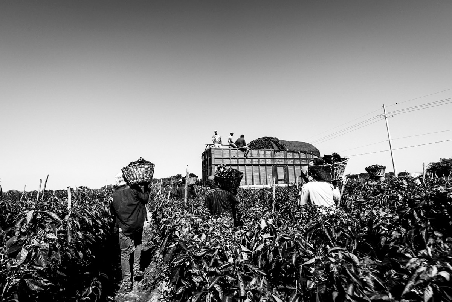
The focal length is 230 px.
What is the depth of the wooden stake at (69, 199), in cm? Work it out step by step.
Endpoints: (69, 187), (69, 209)
Actual size ≈ 40.3 cm
Size in pixels = 209 - 187 = 22 px
Distance from the camera = focal length * actual size / size in pixels = 230 * 40.3 / 22 = 421.3 cm
